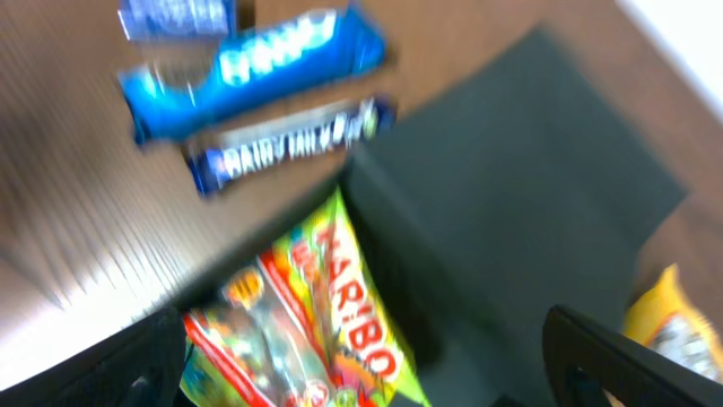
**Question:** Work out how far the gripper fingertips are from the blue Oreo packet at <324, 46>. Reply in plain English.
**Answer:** From the end effector fingertips to the blue Oreo packet at <324, 46> it is 0.216 m.

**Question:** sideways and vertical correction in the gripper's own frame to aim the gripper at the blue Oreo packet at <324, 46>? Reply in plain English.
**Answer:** The sideways and vertical offset from the gripper's axis to the blue Oreo packet at <324, 46> is 0.025 m left and 0.063 m up.

